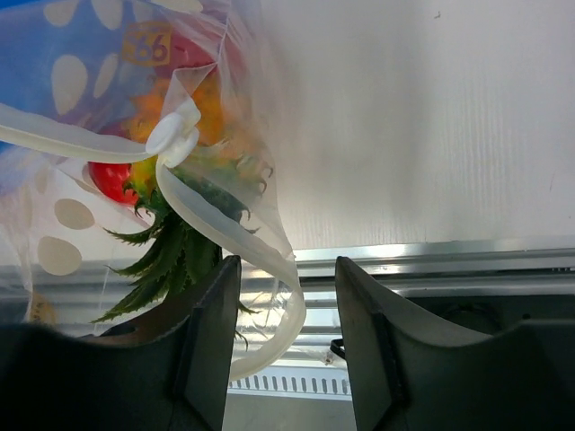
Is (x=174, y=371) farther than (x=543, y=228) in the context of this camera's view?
No

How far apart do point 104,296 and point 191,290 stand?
37.5 centimetres

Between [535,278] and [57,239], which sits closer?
[535,278]

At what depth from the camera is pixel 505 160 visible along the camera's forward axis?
0.939ft

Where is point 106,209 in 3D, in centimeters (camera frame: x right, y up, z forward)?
(-20.3, 1.1, 38.4)

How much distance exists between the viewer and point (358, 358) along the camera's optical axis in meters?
0.104

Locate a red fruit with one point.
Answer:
[113, 177]

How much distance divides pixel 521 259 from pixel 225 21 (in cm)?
32.8

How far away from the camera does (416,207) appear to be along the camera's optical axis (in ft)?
1.022

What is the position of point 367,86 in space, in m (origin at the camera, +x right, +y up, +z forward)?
(0.065, 0.113, 0.297)

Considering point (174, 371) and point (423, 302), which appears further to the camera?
point (423, 302)

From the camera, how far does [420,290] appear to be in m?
0.327

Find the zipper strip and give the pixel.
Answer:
[269,250]

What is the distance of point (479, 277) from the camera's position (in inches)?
12.49

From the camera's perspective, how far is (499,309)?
0.308 meters

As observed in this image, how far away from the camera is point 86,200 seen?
386 millimetres

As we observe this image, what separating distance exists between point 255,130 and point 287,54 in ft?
0.236

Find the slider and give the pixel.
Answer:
(175, 135)

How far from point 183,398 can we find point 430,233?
28.4 centimetres

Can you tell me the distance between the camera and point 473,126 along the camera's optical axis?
0.937 ft
